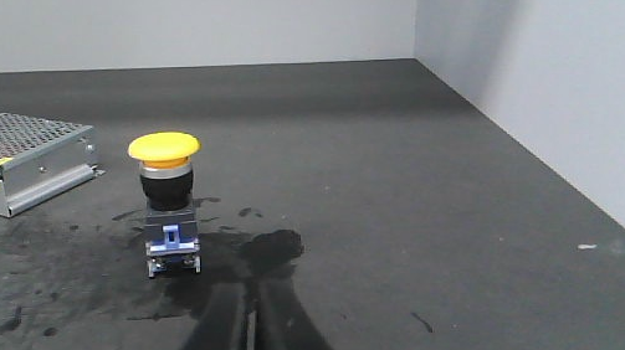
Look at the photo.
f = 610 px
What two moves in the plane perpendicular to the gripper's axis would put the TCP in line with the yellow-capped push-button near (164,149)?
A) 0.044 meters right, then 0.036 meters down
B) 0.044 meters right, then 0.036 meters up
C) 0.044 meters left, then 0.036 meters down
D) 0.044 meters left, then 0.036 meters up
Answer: C
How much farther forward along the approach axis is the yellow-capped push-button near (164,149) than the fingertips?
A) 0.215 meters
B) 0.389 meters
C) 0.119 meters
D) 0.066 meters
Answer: A
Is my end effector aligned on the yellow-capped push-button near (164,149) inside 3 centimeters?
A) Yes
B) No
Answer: B
